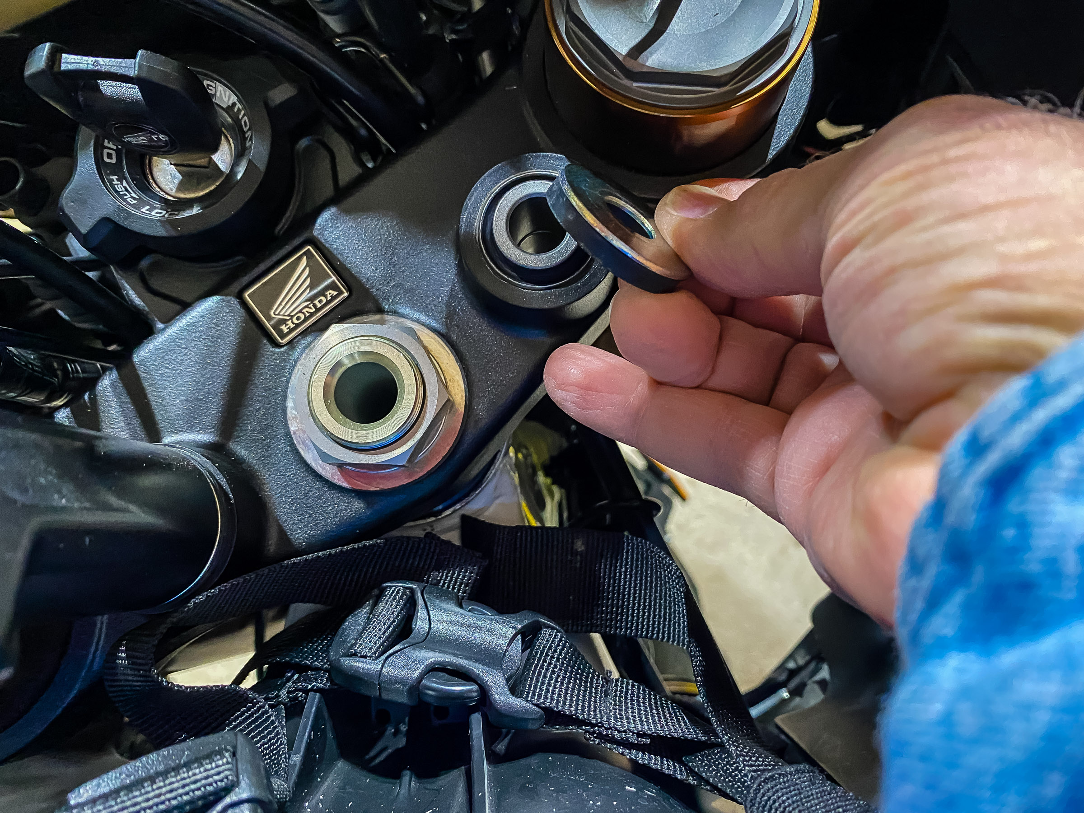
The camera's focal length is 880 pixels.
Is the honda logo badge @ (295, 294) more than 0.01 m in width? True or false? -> true
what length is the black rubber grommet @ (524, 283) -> 0.044 m
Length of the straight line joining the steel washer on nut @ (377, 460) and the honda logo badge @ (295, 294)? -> 0.055 m
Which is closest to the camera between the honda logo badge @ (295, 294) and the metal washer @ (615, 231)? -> the metal washer
